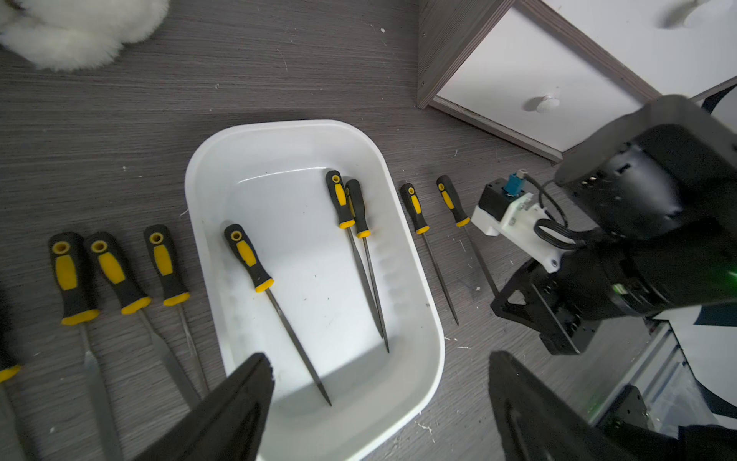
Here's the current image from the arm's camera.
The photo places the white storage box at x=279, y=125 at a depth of 22 cm.
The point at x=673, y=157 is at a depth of 13 cm.
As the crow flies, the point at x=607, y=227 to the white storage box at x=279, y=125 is 25 cm.
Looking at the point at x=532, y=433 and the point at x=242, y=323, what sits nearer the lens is the point at x=532, y=433.
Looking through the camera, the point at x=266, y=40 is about 31 cm away.
